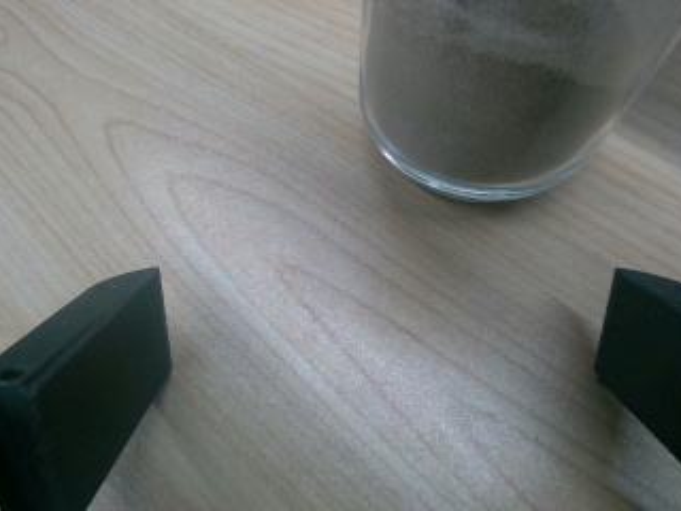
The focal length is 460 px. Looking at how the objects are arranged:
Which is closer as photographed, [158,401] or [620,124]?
[158,401]

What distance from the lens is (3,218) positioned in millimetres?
87

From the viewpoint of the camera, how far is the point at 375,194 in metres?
0.09

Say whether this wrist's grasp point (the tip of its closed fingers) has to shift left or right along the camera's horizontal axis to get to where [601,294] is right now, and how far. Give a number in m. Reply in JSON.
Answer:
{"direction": "right", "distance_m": 0.036}

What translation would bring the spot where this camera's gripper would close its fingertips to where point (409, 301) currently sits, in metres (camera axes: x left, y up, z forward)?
(-0.003, -0.001, -0.032)

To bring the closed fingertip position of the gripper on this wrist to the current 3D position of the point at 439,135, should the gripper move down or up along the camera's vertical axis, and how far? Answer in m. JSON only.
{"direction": "up", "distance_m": 0.025}

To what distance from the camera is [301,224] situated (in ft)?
0.28

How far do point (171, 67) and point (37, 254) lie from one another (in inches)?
2.01

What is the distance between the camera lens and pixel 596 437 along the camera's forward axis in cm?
7.0

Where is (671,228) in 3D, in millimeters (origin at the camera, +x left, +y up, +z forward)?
(-62, 5, 86)

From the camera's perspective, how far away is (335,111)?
10.0 centimetres

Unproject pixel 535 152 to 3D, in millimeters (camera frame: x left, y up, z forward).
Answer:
(-30, 16, 70)

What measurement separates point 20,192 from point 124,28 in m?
0.05

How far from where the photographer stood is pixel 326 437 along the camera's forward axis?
70mm

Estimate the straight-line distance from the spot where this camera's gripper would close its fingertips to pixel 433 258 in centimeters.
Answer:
3.0

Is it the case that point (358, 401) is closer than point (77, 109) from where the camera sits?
Yes

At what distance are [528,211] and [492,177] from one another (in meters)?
0.02

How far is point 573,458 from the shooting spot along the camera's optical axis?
6.8 cm

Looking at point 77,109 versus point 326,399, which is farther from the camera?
point 77,109

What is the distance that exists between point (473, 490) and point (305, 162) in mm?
65

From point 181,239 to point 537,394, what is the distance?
6.7cm

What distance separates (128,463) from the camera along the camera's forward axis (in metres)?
0.07

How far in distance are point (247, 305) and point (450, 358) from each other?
0.115 ft

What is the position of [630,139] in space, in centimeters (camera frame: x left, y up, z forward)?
(-6.1, 2.4, 9.6)

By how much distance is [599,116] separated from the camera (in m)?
0.07
